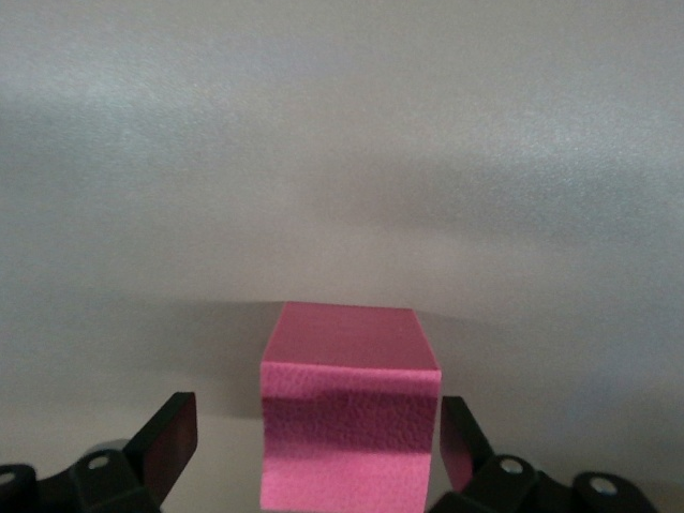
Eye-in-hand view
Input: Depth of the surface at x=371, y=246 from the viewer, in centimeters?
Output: 18.5 centimeters.
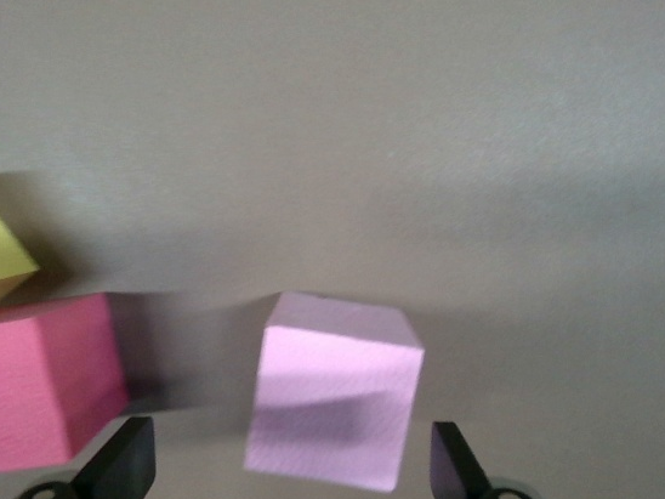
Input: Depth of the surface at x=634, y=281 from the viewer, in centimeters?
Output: 23.8 centimeters.
